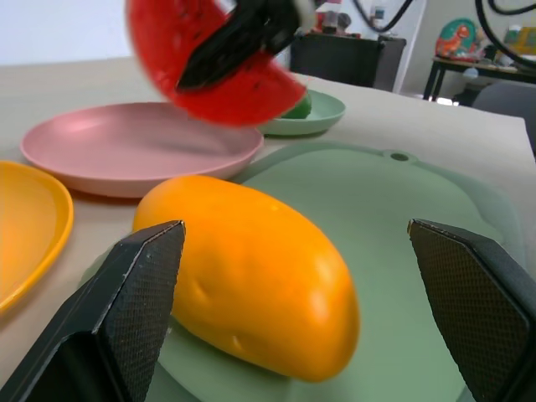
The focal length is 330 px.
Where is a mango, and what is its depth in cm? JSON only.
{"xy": [265, 291], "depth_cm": 10.5}
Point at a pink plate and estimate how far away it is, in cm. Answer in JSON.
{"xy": [157, 151], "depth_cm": 30.6}
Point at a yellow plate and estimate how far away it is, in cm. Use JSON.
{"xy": [36, 203], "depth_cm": 20.9}
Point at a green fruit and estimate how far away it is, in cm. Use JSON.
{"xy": [302, 110], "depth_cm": 39.9}
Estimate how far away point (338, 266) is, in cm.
11.7
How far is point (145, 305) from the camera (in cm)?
7.1
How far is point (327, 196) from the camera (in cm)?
26.3
